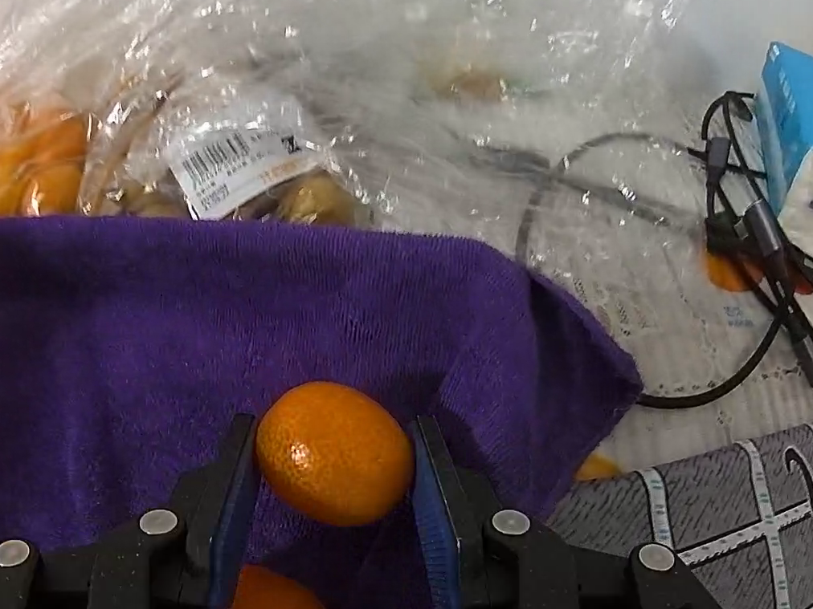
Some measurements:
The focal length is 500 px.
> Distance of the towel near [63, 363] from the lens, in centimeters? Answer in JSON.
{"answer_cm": 16.1}
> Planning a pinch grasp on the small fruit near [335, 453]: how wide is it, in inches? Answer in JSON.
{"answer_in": 1.4}
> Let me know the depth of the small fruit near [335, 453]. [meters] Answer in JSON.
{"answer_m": 0.100}
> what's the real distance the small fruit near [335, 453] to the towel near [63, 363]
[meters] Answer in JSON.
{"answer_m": 0.117}
